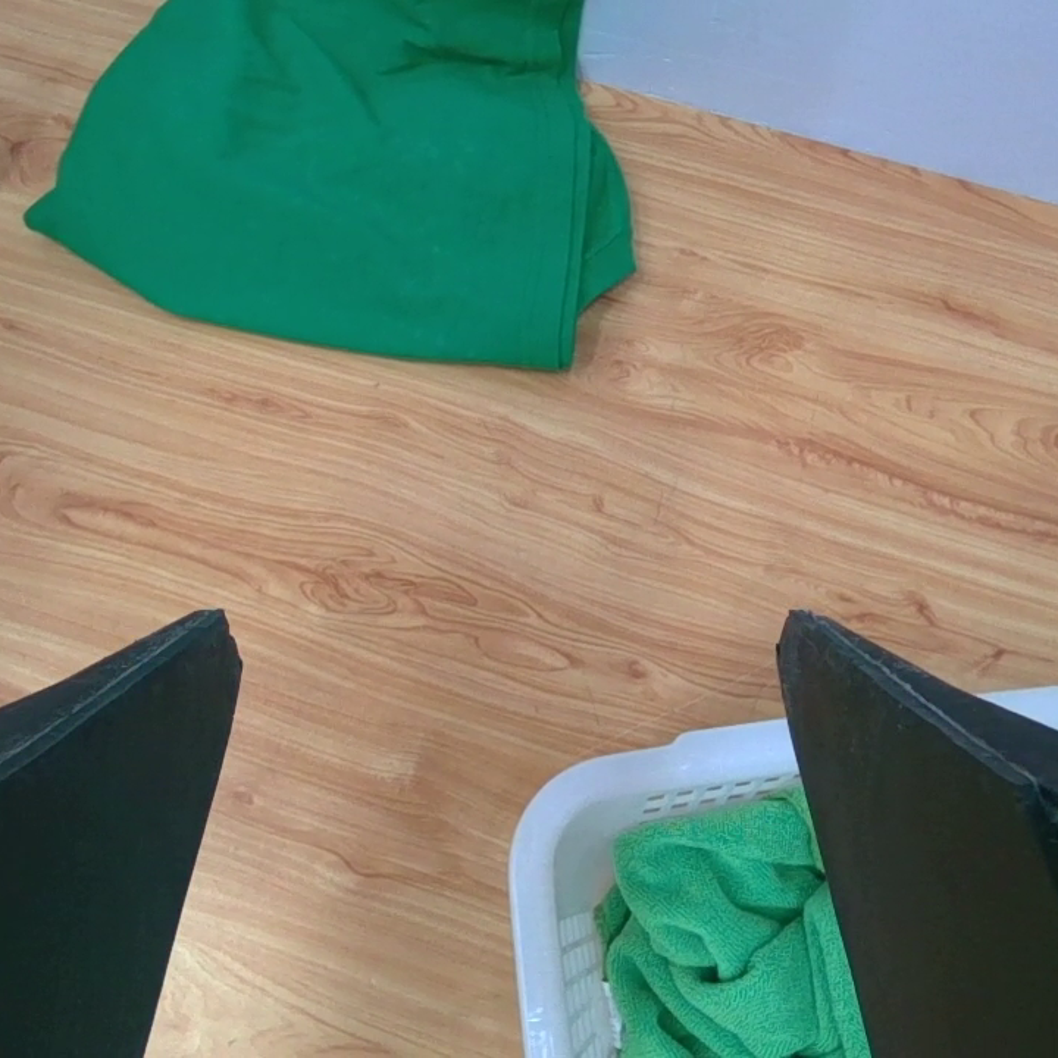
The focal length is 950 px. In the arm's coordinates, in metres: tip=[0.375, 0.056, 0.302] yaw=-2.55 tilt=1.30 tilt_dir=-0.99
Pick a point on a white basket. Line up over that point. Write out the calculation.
White basket: at (723, 766)
Spot straight below the gripper: (488, 830)
Offset right in the image ≈ 0.078 m
Offset up in the image ≈ 0.010 m
Image right, in the arm's axes = (cos(yaw), sin(yaw)) = (cos(-2.55), sin(-2.55)) = (-0.830, -0.558)
Image up, in the arm's axes = (-sin(yaw), cos(yaw)) = (0.558, -0.830)
Move = offset right × image right + offset up × image up = 0.078 × (-0.830, -0.558) + 0.010 × (0.558, -0.830) = (-0.059, -0.052) m
Goal = tip + move = (0.375, 0.056) + (-0.059, -0.052) = (0.316, 0.004) m
Length of the move = √((-0.059)² + (-0.052)²) = 0.079 m
Lined up before moving (within 0.02 m)? 0.079 ≥ 0.02, so no
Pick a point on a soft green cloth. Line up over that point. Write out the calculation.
Soft green cloth: at (723, 949)
Spot straight below the gripper: (488, 830)
Offset right in the image ≈ 0.081 m
Offset up in the image ≈ -0.047 m
Image right, in the arm's axes = (cos(yaw), sin(yaw)) = (cos(-2.55), sin(-2.55)) = (-0.830, -0.558)
Image up, in the arm's axes = (-sin(yaw), cos(yaw)) = (0.558, -0.830)
Move = offset right × image right + offset up × image up = 0.081 × (-0.830, -0.558) + (-0.047) × (0.558, -0.830) = (-0.093, -0.006) m
Goal = tip + move = (0.375, 0.056) + (-0.093, -0.006) = (0.282, 0.050) m
Length of the move = √((-0.093)² + (-0.006)²) = 0.093 m
Lined up before moving (within 0.02 m)? 0.093 ≥ 0.02, so no
